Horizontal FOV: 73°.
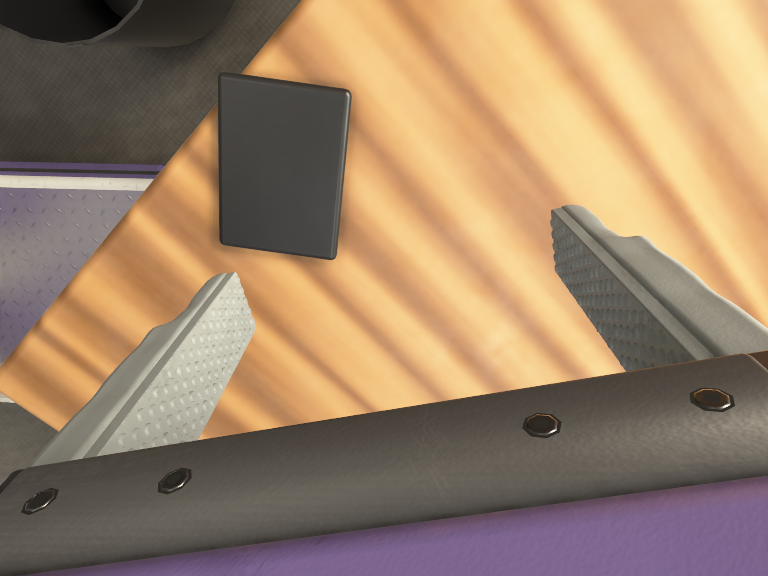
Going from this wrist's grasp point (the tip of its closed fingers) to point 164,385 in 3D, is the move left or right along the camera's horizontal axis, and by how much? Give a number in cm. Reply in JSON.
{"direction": "left", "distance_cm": 5.8}

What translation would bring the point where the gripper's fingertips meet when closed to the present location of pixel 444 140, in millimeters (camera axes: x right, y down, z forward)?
(33, -85, 134)

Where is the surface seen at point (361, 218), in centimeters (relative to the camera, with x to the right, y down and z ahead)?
(-1.5, -4.6, 34.4)

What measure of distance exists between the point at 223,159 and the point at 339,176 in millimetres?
73

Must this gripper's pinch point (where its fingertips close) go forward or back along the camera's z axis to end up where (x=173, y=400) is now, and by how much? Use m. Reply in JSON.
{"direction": "back", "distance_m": 0.055}

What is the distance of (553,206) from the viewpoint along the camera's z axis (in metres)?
0.334

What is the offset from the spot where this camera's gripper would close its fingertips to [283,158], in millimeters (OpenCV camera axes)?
(-66, -74, 136)

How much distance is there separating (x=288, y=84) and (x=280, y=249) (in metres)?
0.104

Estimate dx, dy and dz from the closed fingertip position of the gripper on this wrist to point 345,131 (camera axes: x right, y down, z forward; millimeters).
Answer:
(-27, -89, 128)

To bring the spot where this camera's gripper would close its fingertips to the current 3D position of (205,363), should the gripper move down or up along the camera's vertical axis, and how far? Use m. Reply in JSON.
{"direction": "down", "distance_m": 0.027}

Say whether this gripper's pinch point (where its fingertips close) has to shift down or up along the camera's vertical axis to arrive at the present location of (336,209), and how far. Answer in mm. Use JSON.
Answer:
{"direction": "up", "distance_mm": 45}

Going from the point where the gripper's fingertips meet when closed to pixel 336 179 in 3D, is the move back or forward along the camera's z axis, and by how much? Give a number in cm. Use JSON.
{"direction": "forward", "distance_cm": 14.0}

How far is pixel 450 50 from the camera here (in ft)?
0.978

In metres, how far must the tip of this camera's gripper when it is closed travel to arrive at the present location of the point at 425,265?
0.173

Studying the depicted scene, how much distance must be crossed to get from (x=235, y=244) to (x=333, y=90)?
0.393 feet

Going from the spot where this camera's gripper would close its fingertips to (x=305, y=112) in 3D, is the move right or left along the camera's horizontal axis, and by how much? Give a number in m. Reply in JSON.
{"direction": "left", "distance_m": 0.051}

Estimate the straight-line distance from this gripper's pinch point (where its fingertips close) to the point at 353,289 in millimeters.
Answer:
183

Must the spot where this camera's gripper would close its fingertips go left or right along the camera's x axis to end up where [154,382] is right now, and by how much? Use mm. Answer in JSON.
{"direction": "left", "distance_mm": 59}

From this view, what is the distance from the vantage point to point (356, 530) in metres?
0.061

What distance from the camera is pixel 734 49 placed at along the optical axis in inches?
11.42
